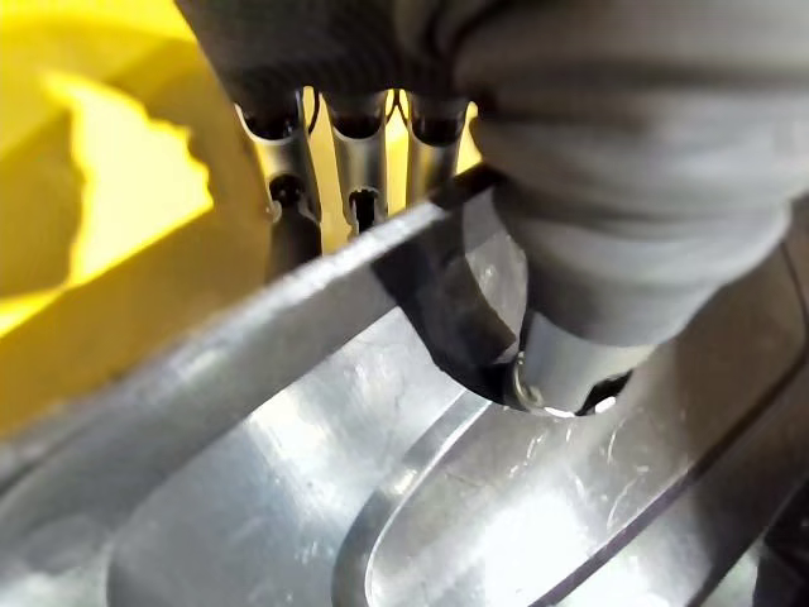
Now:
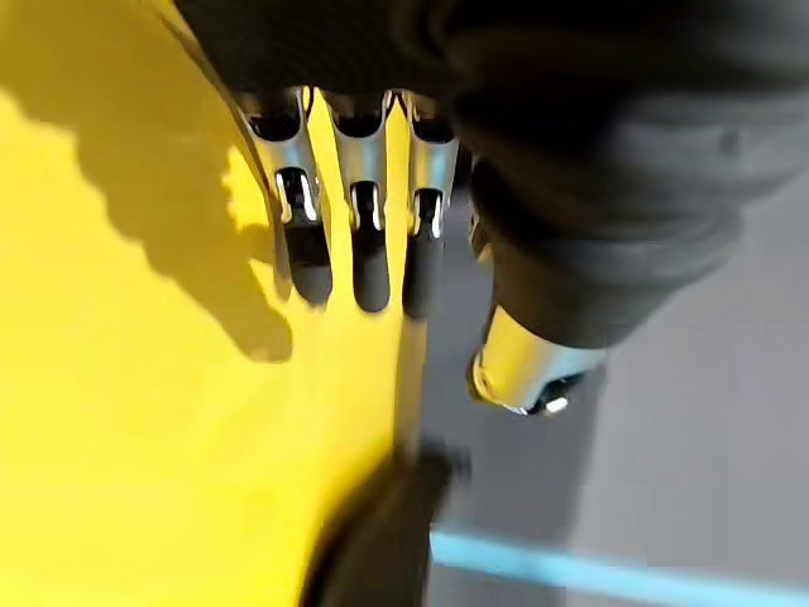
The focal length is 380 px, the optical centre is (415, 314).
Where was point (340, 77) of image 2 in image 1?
on the gripper
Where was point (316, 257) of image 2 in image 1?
moved
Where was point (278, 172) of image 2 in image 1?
moved
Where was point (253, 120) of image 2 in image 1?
on the gripper
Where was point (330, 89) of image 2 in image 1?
on the gripper
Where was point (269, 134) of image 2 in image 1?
on the gripper
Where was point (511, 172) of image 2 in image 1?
on the gripper
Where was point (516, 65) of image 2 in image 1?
on the gripper
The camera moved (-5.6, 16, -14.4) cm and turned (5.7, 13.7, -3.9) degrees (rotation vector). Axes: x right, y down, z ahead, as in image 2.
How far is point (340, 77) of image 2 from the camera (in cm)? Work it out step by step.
In image 1: it moves with the camera, so can't triangulate
Depth ≈ 7.4 cm
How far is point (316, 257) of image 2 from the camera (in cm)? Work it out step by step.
In image 1: it moved, so can't triangulate
Depth ≈ 16.3 cm
